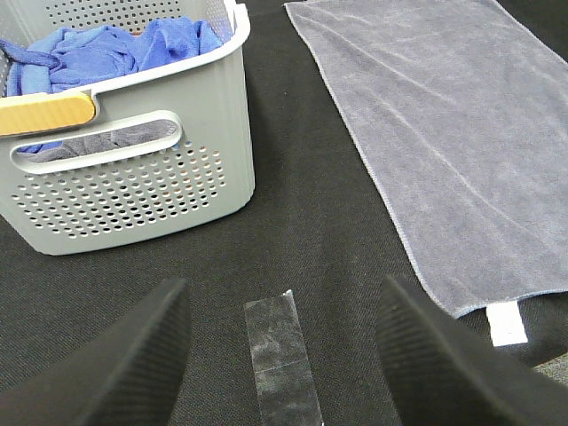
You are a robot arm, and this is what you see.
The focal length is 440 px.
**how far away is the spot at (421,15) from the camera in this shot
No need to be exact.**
70 centimetres

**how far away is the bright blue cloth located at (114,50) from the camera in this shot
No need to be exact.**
53 centimetres

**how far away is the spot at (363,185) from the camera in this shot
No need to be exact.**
47 centimetres

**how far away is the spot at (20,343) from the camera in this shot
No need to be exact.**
38 centimetres

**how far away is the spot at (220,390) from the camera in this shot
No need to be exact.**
34 centimetres

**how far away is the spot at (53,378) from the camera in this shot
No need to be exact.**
7 centimetres

